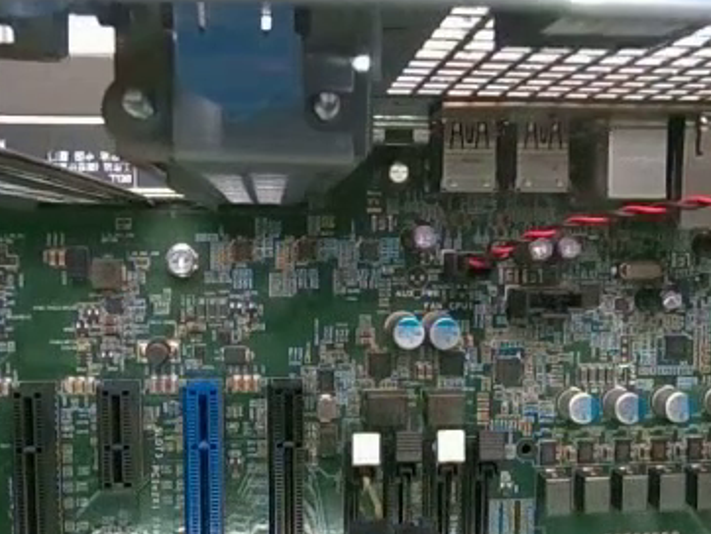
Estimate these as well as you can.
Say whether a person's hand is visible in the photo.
No, there is no hand in view.
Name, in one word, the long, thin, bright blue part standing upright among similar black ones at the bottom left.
Slot
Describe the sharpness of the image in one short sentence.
The image is somewhat soft, so the fine printed text is hard to read.
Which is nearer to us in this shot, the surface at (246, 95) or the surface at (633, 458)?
the surface at (246, 95)
